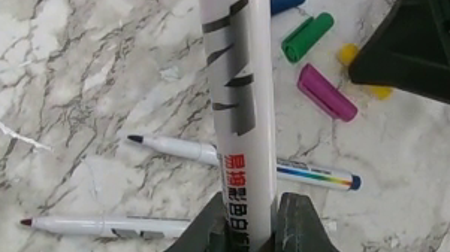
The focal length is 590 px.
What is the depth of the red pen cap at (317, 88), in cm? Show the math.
True size: about 4.0 cm
Opposite edges: (300, 73), (350, 118)
Size in the image = sqrt((350 - 300)^2 + (118 - 73)^2) = 67 px
Distance from the camera = focal length * true size / size in the image = 590 * 4.0 / 67 = 35.2 cm
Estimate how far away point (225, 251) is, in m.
0.11
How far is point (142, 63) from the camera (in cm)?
29.6
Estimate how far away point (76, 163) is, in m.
0.27
